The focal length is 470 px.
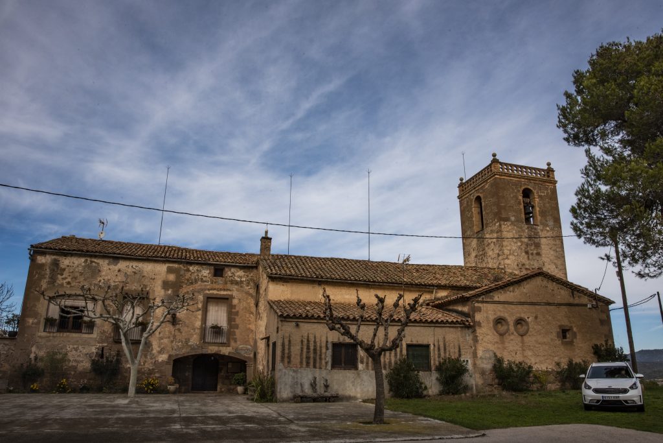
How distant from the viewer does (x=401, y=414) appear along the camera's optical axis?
13656 millimetres

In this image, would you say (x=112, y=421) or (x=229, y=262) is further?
(x=229, y=262)

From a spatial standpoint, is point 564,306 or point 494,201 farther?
point 494,201

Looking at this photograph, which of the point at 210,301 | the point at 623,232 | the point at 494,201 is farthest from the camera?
the point at 494,201

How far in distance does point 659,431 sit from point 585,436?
6.49ft

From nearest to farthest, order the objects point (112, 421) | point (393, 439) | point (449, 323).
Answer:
point (393, 439)
point (112, 421)
point (449, 323)

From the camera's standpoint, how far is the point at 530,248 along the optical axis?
92.7 ft

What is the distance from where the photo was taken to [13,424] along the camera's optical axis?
10648mm

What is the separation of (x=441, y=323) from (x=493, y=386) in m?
3.35

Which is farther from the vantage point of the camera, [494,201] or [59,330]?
[494,201]

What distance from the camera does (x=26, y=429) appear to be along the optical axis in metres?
9.89

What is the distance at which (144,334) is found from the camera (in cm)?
1927

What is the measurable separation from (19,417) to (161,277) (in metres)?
11.7

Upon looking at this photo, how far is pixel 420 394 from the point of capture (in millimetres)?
18797

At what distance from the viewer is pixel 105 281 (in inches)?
892

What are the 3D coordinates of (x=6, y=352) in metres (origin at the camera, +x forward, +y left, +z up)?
(20.80, 14.29, -5.76)

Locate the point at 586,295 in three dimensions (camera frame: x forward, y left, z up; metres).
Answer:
(22.84, -12.32, -3.57)

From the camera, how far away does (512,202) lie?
28641 millimetres

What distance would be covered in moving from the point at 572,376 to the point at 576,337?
1.85 metres

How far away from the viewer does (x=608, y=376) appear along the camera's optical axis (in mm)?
14055

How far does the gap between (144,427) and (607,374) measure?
513 inches

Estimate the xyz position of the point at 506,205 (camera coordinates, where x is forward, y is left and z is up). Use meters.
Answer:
(28.44, -10.54, 0.97)

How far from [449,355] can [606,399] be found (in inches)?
286
